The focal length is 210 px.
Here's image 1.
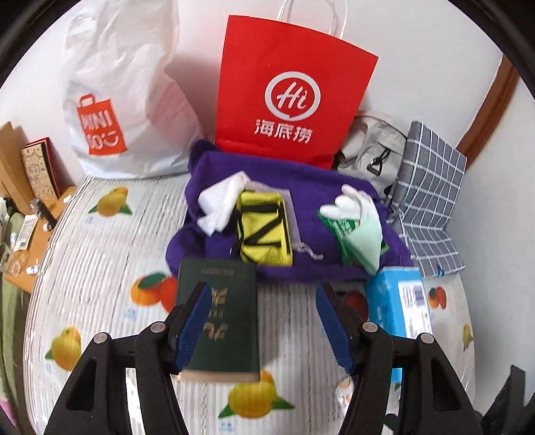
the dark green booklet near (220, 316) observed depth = 16.5 cm
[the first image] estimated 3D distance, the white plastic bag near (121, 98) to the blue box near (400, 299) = 43.0 cm
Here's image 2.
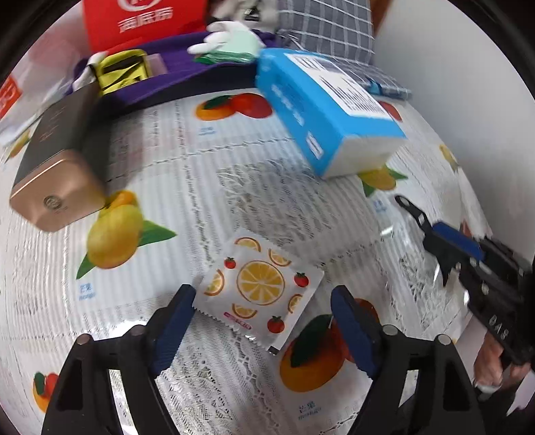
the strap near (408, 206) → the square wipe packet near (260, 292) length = 13.9 cm
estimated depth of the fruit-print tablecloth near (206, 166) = 16.2 cm
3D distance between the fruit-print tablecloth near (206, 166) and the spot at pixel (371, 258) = 15.1 cm
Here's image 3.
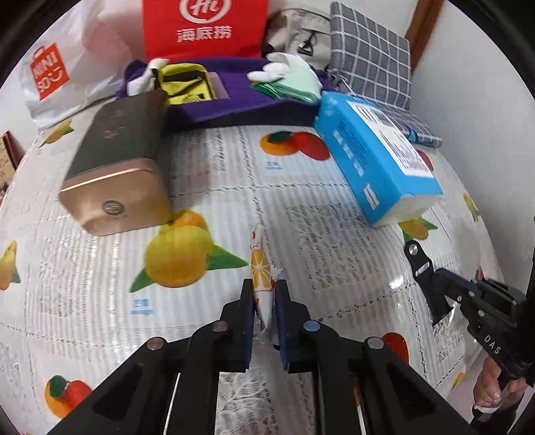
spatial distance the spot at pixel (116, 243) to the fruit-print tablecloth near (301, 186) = 17.1 cm
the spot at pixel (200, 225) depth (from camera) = 15.7 cm
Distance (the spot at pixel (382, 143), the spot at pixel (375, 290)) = 13.3 cm
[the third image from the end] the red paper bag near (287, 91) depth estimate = 27.4 cm
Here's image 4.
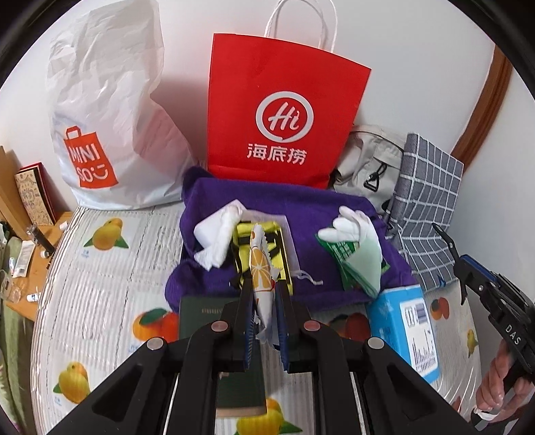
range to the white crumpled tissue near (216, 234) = 26.4 cm
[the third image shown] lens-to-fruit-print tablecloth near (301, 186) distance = 19.6 cm
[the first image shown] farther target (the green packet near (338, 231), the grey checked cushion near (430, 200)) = the grey checked cushion
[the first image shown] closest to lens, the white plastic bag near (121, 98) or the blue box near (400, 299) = the white plastic bag
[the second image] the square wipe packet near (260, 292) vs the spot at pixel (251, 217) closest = the square wipe packet near (260, 292)
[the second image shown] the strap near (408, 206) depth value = 14.9 cm
